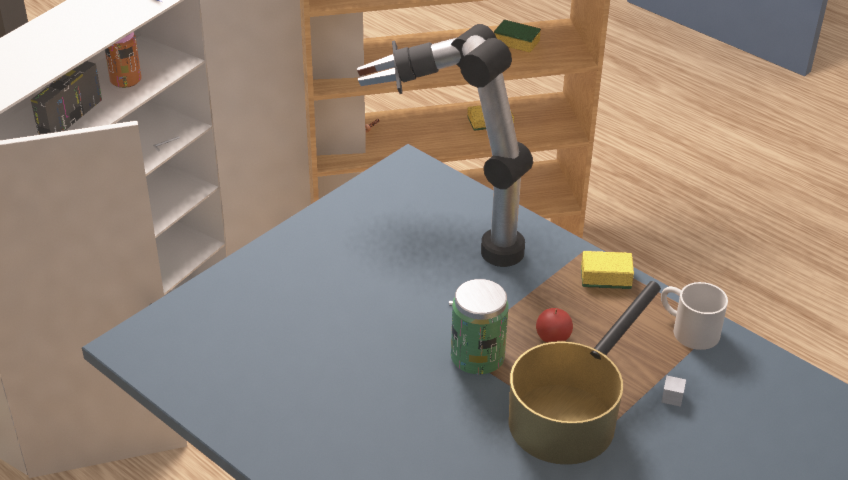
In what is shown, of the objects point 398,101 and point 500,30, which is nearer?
point 500,30

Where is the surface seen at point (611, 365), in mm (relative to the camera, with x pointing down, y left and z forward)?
(192, -287, 2006)

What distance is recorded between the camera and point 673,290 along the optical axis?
7.129 ft

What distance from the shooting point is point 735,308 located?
345.4 cm

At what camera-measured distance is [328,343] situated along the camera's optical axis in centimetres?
216.5

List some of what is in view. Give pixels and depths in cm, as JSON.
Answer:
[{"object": "jar", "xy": [479, 326], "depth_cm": 203.9}, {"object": "sponge", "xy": [607, 270], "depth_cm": 225.7}]

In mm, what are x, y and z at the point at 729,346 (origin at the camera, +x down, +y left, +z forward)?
(177, -507, 2172)

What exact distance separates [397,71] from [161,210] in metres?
1.052

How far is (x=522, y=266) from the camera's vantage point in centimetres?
232.1

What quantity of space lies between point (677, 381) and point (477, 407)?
0.318 metres

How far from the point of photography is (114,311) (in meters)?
2.746

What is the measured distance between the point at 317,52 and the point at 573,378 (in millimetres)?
1233

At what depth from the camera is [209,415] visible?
203.9 cm

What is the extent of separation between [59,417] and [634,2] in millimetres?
2665

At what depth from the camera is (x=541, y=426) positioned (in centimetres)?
193.0

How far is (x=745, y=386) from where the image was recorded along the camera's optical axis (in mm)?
2102

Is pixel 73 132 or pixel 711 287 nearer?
pixel 711 287

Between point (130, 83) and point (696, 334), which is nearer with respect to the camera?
point (696, 334)
